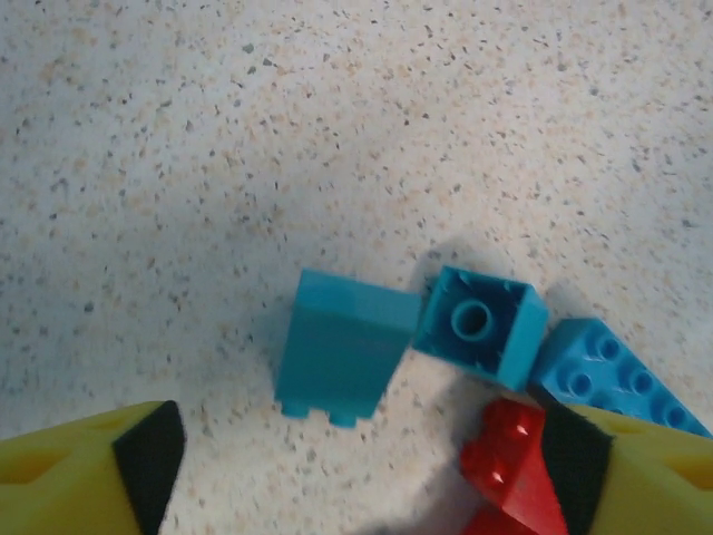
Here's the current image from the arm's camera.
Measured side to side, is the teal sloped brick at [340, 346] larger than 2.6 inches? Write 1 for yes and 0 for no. 0
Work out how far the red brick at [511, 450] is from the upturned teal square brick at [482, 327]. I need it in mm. Approximately 38 millimetres.
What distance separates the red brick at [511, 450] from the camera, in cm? 12.9 centimetres.
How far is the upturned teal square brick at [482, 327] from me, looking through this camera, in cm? 14.2 centimetres or so.
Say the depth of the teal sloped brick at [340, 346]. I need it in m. Roughly 0.114 metres from the viewpoint.
